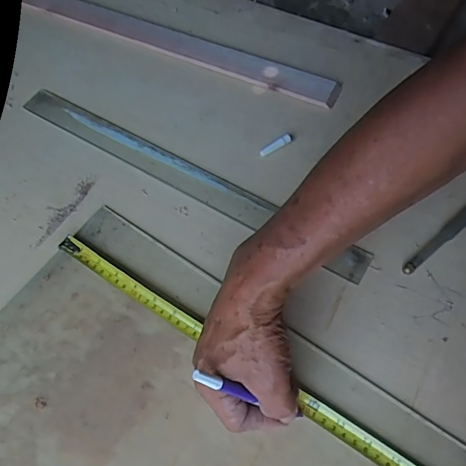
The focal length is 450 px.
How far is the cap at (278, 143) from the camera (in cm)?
52.5
